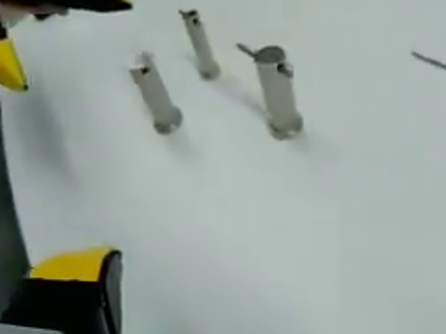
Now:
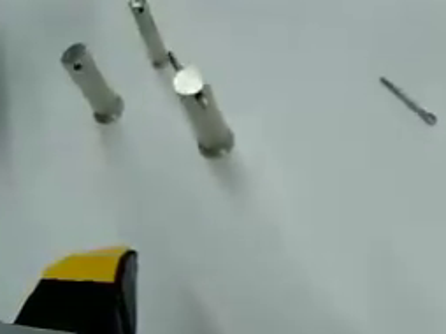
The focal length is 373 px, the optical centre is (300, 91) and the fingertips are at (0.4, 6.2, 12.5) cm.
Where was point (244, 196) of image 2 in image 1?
[323, 162]
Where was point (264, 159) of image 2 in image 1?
[331, 130]
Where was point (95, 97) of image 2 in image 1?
[156, 106]
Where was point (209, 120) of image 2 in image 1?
[285, 98]
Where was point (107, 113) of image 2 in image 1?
[167, 123]
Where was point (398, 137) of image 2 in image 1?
[439, 91]
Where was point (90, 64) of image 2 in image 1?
[154, 69]
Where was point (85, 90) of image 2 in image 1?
[147, 99]
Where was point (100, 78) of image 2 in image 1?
[162, 85]
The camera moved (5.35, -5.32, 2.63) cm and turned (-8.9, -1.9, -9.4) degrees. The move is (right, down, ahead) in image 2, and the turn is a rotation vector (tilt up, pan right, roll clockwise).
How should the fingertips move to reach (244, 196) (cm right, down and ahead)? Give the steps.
In image 1: (323, 162)
Lens distortion: small
Without the rotation = (323, 162) rotated by (8.9, 1.9, 9.4) degrees = (328, 107)
Parallax in y = 107 - 196 = -89 px
Pixels from centre = 107 - 91 = 16 px
Depth = (focal length · move down - pixels from centre · move ahead) / parallax = (373 · (-5.32) - 16 · 2.63) / (-89) = (-1984.36 - 42.08) / (-89) = -2026.44 / (-89) = 22.8 cm
Right of the camera ≈ -3.5 cm
Down from the camera ≈ 6.6 cm
Offset = (right, down, depth) - fingertips = (-3.5, 6.6, 22.8) - (0.4, 6.2, 12.5) = (-3.9, 0.4, 10.3) cm
Would the fingertips close on that exact spot? no
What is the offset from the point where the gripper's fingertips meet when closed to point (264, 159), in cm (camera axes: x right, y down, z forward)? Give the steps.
In image 1: (331, 130)
Lens distortion: small
Without the rotation = (331, 130) rotated by (8.9, 1.9, 9.4) degrees = (341, 78)
Parallax in y = 78 - 159 = -81 px
Pixels from centre = 78 - 91 = -13 px
Depth = (focal length · move down - pixels from centre · move ahead) / parallax = (373 · (-5.32) - (-13) · 2.63) / (-81) = (-1984.36 - (-34.19)) / (-81) = -1950.17 / (-81) = 24.1 cm
Right of the camera = (x - centre x) · depth / focal length = (264 - 300) · 24.1 / 373 = -2.3 cm
Down from the camera = (y - centre y) · depth / focal length = (159 - 91) · 24.1 / 373 = 4.4 cm
Offset = (right, down, depth) - fingertips = (-2.3, 4.4, 24.1) - (0.4, 6.2, 12.5) = (-2.7, -1.8, 11.6) cm
Would the fingertips close on that exact spot? no
